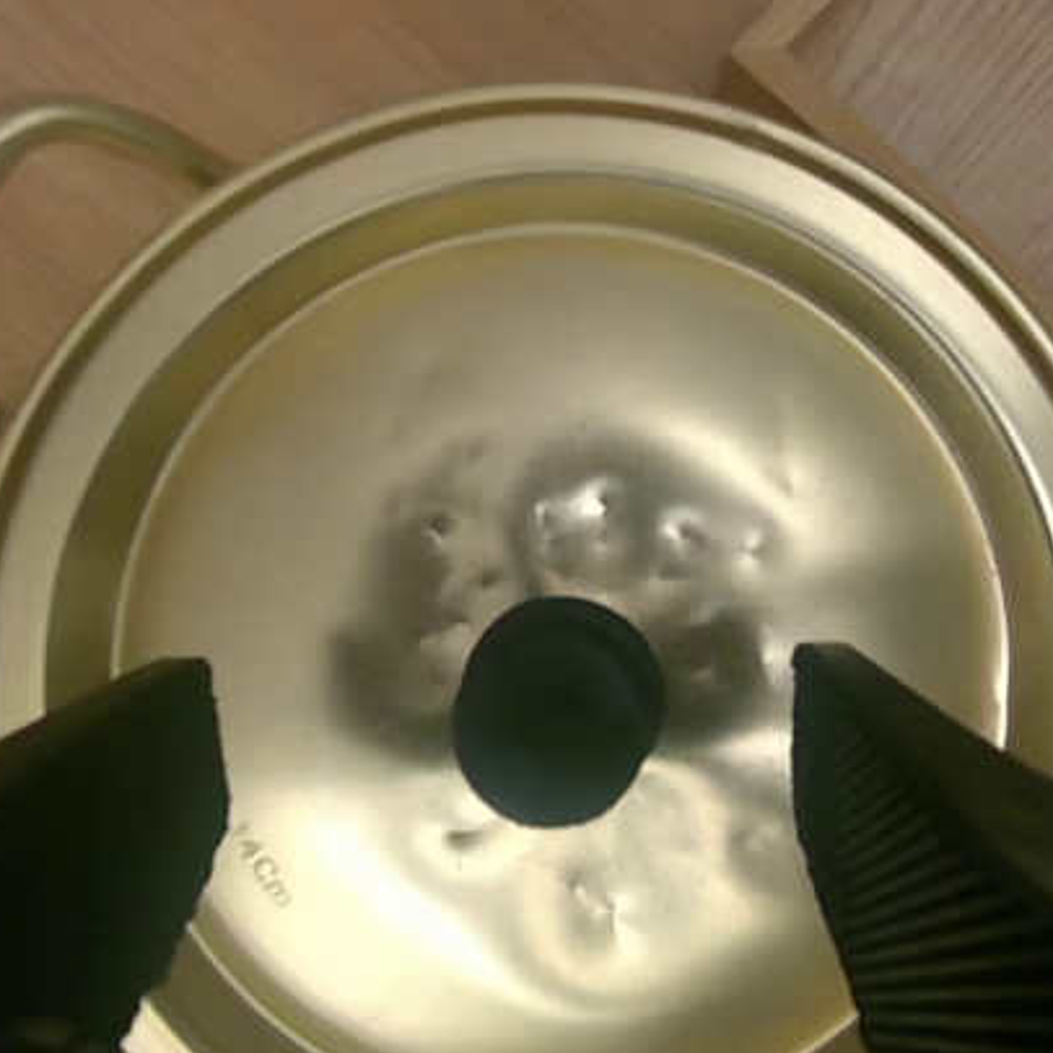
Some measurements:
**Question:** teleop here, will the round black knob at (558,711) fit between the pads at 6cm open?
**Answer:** yep

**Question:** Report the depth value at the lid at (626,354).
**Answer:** The camera is 14.6cm from the lid at (626,354).

